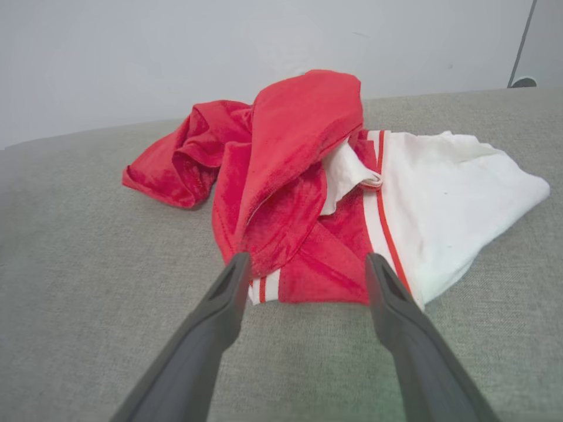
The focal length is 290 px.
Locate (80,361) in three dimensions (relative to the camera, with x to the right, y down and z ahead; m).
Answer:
(-0.125, 0.094, 0.185)

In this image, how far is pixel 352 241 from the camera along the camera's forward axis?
18.0cm

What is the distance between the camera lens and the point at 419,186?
7.64 inches

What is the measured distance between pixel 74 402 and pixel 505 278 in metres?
0.257

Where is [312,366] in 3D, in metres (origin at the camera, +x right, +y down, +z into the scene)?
(0.016, 0.081, 0.149)

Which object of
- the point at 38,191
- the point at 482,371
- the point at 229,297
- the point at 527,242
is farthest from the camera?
the point at 38,191

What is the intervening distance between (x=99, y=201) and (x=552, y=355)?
0.359m

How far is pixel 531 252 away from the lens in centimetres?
15.9

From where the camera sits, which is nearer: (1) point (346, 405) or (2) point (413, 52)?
(1) point (346, 405)

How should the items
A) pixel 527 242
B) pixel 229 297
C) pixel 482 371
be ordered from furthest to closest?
pixel 527 242 > pixel 482 371 > pixel 229 297

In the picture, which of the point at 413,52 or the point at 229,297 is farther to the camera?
the point at 413,52

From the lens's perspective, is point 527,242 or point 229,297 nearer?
point 229,297

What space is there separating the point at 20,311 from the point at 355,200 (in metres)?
0.262

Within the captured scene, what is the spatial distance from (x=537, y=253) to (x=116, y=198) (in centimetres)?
33.9

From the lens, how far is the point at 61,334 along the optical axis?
0.659 ft

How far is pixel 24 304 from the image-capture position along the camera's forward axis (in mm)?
227

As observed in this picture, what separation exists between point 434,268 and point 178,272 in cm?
16.5

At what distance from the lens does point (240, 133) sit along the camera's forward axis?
0.234 m

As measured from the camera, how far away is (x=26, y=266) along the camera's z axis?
0.843 feet

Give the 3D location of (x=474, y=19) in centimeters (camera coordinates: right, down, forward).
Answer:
(29.7, -29.8, 41.7)

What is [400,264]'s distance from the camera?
0.160 m

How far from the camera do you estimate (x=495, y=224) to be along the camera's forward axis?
0.160m

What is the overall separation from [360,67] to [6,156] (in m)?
0.604
